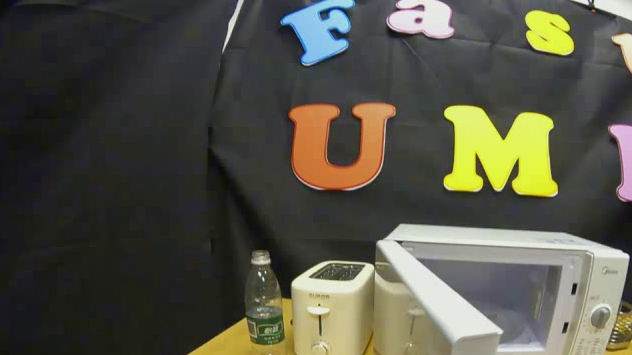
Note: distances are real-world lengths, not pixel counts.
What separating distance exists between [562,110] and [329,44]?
0.75 m

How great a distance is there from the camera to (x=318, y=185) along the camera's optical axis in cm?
87.8

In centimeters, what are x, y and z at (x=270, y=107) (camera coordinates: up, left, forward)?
(24.3, 14.3, 94.7)

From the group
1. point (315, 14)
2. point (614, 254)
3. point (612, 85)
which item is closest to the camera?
point (614, 254)

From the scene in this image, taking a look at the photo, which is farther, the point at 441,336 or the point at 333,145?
the point at 333,145

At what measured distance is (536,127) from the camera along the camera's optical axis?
0.75 meters

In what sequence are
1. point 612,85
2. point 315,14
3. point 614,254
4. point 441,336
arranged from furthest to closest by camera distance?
point 315,14
point 612,85
point 614,254
point 441,336

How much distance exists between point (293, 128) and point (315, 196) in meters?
0.24

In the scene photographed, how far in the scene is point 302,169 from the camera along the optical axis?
0.90 m

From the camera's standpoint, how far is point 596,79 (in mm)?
683

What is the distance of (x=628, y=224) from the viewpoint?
0.58 meters

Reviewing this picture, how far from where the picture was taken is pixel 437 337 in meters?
0.14

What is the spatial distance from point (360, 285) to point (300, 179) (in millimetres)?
484

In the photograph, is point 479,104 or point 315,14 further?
point 315,14

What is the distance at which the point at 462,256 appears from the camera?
38.2 centimetres

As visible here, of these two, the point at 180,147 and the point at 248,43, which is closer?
the point at 180,147

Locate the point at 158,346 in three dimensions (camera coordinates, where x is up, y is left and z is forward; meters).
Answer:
(-0.466, 0.462, 0.680)

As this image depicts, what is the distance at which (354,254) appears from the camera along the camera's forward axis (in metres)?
0.82

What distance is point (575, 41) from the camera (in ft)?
2.42

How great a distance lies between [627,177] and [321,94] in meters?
0.95

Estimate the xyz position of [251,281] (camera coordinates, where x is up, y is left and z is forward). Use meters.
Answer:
(-0.162, 0.098, 0.431)

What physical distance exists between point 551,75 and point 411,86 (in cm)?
45.4

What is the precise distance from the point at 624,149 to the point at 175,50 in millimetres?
1350
